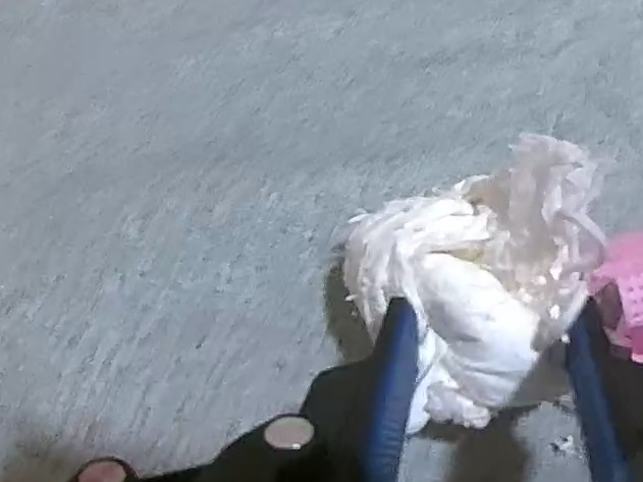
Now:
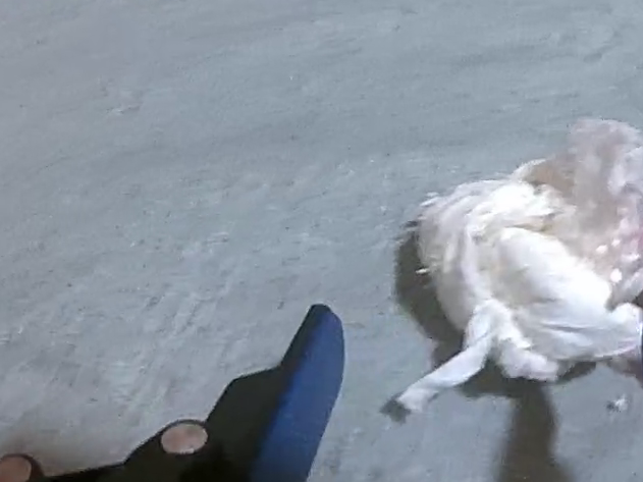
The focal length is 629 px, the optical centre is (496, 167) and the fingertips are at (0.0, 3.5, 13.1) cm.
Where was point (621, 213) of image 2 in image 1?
[557, 243]
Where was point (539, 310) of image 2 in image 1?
[462, 349]
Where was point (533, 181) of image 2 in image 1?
[472, 200]
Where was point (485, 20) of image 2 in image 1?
[435, 19]
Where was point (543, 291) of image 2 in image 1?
[465, 329]
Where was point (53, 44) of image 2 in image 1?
out of view
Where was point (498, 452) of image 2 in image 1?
out of view
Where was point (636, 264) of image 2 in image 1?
[568, 300]
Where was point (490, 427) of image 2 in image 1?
[422, 476]
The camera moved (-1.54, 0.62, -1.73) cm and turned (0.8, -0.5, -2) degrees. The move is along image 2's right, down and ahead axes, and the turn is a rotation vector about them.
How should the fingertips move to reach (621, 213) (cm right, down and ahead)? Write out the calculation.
Match in image 1: (557, 243)
Lens distortion: small
Corrected for the turn = (557, 243) rotated by (-0.8, 0.5, 2) degrees = (560, 254)
Shift in x = 560 − 621 = -61 px
Pixels from centre = 560 − 496 = 64 px
Depth = (focal length × move right − pixels from centre × move ahead) / shift = (629 × (-1.54) − 64 × (-1.73)) / (-61) = (-968.66 − (-110.72)) / (-61) = -857.94 / (-61) = 14.1 cm
Right of the camera = (x − centre x) × depth / focal length = (621 − 496) × 14.1 / 629 = 2.8 cm
Down from the camera = (y − centre y) × depth / focal length = (213 − 167) × 14.1 / 629 = 1.0 cm
From the fingertips = (right, down, depth) − fingertips = (2.8, 1.0, 14.1) − (0.0, 3.5, 13.1) = (2.8, -2.5, 1.0) cm
Would the fingertips close on that exact spot? no
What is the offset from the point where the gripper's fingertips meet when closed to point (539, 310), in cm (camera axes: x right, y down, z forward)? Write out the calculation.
Match in image 1: (462, 349)
Lens distortion: small
Corrected for the turn = (462, 349) rotated by (-0.8, 0.5, 2) degrees = (461, 357)
Shift in x = 461 − 539 = -78 px
Pixels from centre = 461 − 496 = -35 px
Depth = (focal length × move right − pixels from centre × move ahead) / shift = (629 × (-1.54) − (-35) × (-1.73)) / (-78) = (-968.66 − 60.55) / (-78) = -1029.21 / (-78) = 13.2 cm
Right of the camera = (x − centre x) × depth / focal length = (539 − 496) × 13.2 / 629 = 0.9 cm
Down from the camera = (y − centre y) × depth / focal length = (310 − 167) × 13.2 / 629 = 3.0 cm
From the fingertips = (right, down, depth) − fingertips = (0.9, 3.0, 13.2) − (0.0, 3.5, 13.1) = (0.9, -0.5, 0.1) cm
Would the fingertips close on that exact spot? yes
